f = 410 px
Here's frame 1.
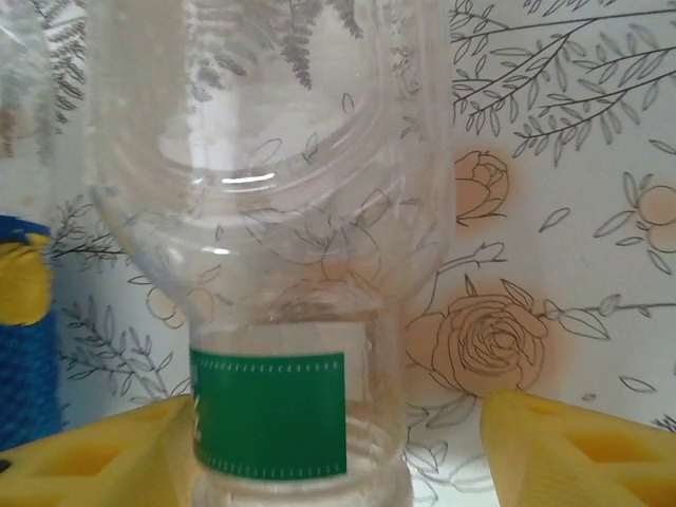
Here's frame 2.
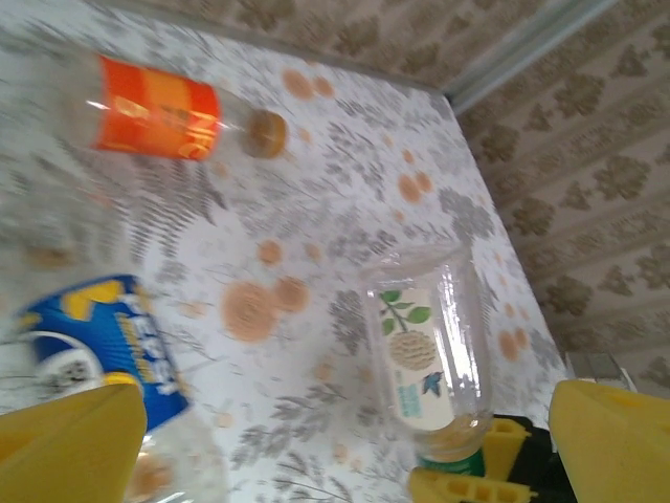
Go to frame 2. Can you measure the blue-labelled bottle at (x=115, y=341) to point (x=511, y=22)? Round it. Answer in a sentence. Between the blue-labelled bottle at (x=115, y=341) and point (x=511, y=22), the distance is 0.68 m.
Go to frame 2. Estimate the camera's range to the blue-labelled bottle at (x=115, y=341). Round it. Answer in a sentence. From the look of it, the blue-labelled bottle at (x=115, y=341) is 0.20 m from the camera.
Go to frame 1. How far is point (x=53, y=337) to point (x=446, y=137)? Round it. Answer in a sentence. The actual distance between point (x=53, y=337) and point (x=446, y=137) is close to 0.12 m.
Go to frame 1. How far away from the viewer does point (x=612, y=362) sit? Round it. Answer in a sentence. Along the camera's viewing axis, point (x=612, y=362) is 0.10 m out.
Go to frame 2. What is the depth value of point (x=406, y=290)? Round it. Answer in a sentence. The photo places point (x=406, y=290) at a depth of 0.21 m.
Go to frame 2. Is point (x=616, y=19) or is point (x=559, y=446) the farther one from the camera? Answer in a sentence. Between point (x=559, y=446) and point (x=616, y=19), the one that lies farther from the camera is point (x=616, y=19).
